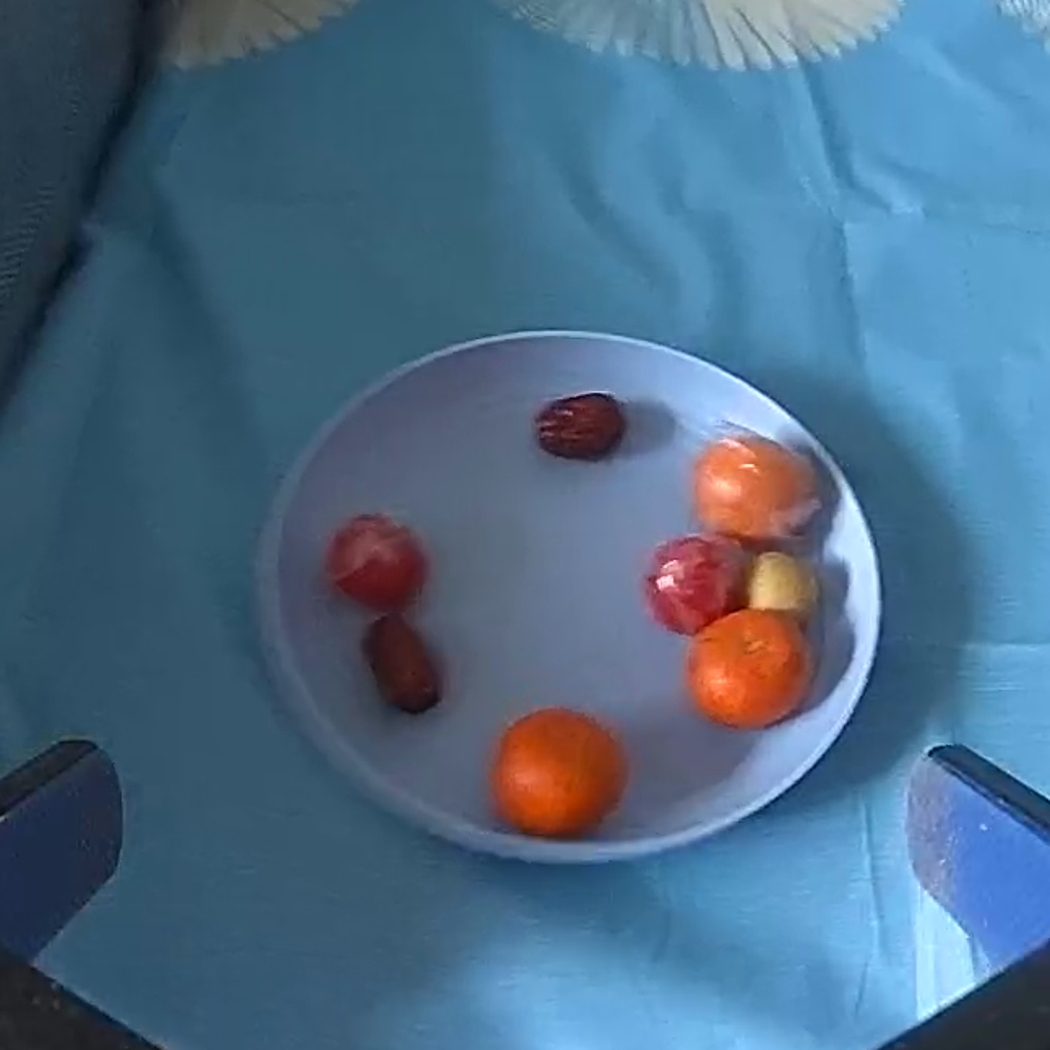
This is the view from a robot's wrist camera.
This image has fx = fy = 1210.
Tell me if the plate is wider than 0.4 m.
no
